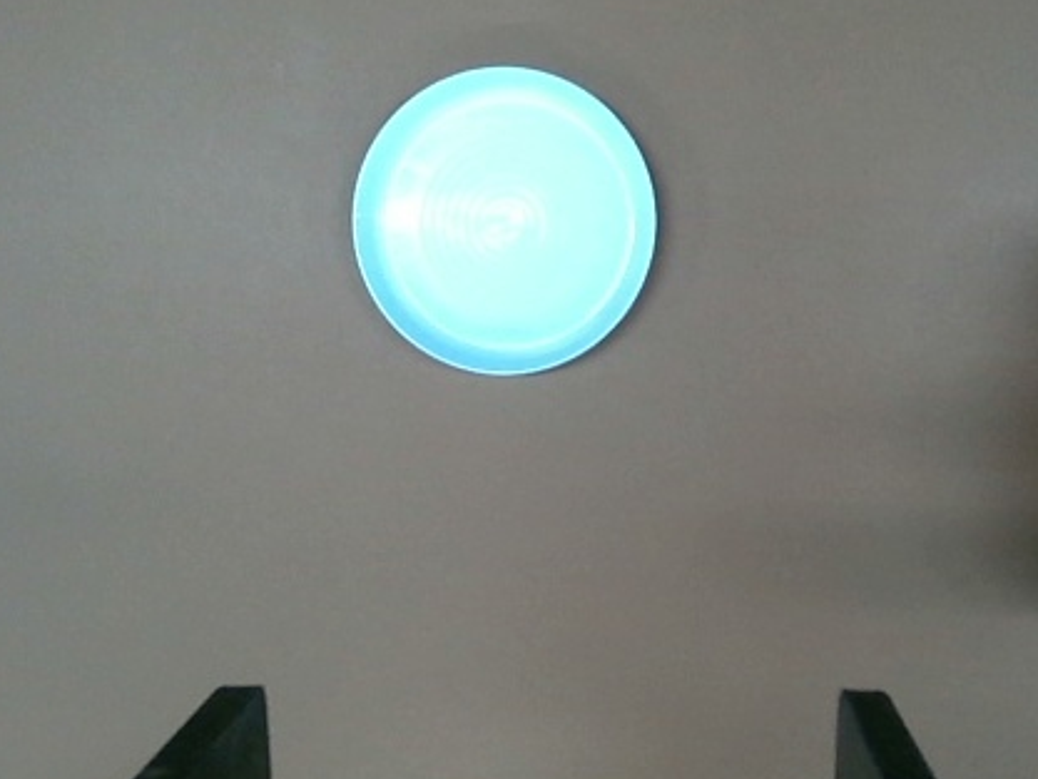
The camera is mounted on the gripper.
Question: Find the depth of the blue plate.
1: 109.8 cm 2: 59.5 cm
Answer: 2

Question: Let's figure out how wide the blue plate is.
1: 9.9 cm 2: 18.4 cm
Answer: 2

